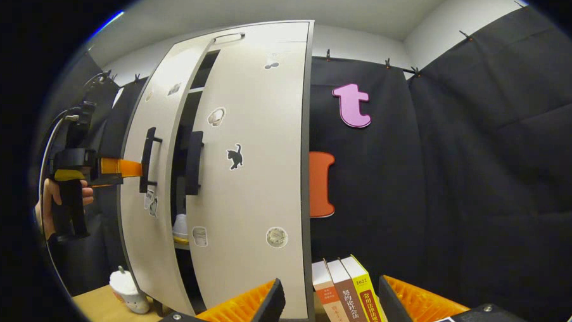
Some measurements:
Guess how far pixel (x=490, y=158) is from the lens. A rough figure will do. The camera is separated from pixel (x=490, y=158) by 0.44 meters.
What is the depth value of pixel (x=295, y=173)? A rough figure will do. The z-distance from the camera to pixel (x=295, y=173) is 0.39 meters.
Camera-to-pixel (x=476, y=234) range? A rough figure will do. Pixel (x=476, y=234) appears at a camera distance of 0.44 meters.
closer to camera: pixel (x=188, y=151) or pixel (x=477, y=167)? Of pixel (x=188, y=151) and pixel (x=477, y=167), nearest the camera position is pixel (x=188, y=151).
